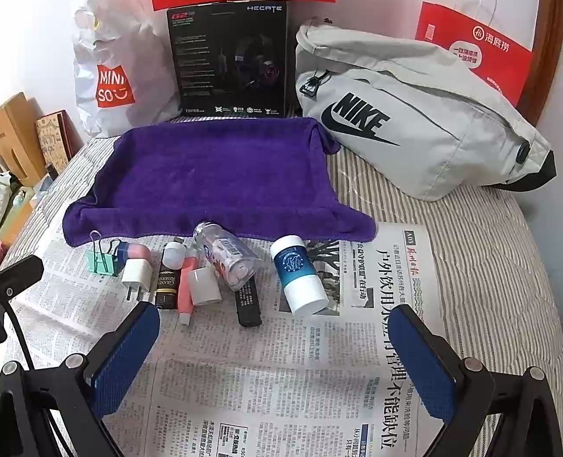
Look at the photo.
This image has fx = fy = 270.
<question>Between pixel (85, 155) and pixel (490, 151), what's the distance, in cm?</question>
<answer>69.2 cm</answer>
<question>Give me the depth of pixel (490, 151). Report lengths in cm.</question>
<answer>24.3 cm</answer>
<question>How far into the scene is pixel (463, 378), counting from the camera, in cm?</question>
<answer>5.6 cm</answer>
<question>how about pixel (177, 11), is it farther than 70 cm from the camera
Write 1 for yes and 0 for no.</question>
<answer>0</answer>
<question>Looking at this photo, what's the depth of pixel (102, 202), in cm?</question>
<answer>32.1 cm</answer>
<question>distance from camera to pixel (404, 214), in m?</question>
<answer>0.337 m</answer>
